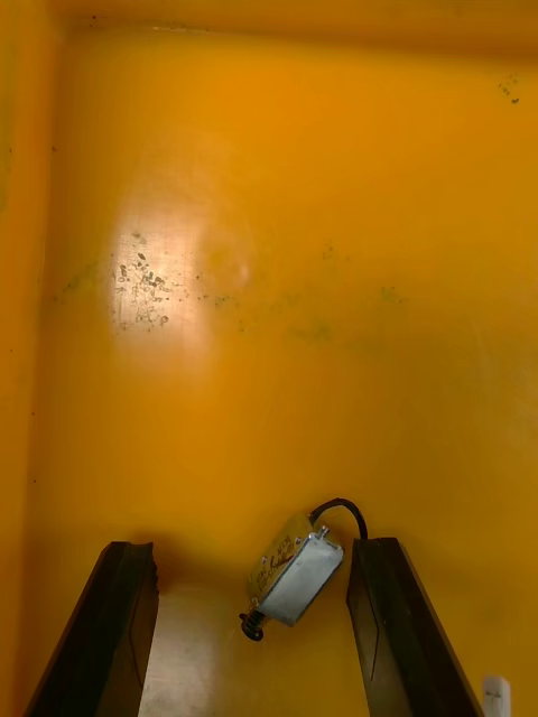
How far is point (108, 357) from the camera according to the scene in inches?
4.15

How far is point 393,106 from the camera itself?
105 mm

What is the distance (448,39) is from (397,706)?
0.443 feet

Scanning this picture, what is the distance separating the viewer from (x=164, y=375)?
105 millimetres

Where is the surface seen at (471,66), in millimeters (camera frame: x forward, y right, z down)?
(104, 51, -67)

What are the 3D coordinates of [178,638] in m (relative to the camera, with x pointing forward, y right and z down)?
(0.107, -0.019, 0.071)

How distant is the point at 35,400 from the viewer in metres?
0.105

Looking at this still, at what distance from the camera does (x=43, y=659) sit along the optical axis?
107 mm

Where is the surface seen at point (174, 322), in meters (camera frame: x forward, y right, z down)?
(0.105, -0.020, -0.006)

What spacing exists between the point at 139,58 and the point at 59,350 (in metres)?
0.072

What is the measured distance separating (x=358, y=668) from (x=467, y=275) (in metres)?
0.099

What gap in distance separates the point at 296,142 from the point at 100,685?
113 millimetres

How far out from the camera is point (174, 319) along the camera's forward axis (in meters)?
0.105

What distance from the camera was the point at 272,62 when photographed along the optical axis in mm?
104

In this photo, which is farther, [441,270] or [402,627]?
[441,270]

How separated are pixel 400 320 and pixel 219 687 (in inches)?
3.93

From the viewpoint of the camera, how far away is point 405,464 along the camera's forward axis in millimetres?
106

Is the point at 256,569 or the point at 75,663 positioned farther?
the point at 256,569

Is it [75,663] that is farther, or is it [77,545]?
[77,545]

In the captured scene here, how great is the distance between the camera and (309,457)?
4.16 inches

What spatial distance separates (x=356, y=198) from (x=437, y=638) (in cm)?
9.0
